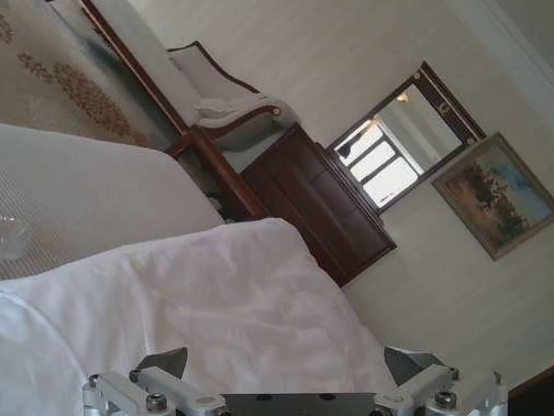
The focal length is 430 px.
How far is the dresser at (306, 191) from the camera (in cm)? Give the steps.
True size ≈ 115.3 cm
Opposite edges: (269, 149), (372, 263)
Size in pixels = sqrt((372 - 269)^2 + (263 - 149)^2) = 154 px
Distance from the camera = focal length * true size / size in pixels = 430 * 115.3 / 154 = 321.9 cm
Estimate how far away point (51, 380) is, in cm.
37.4
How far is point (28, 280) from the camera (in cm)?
44.1
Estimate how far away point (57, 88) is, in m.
2.38
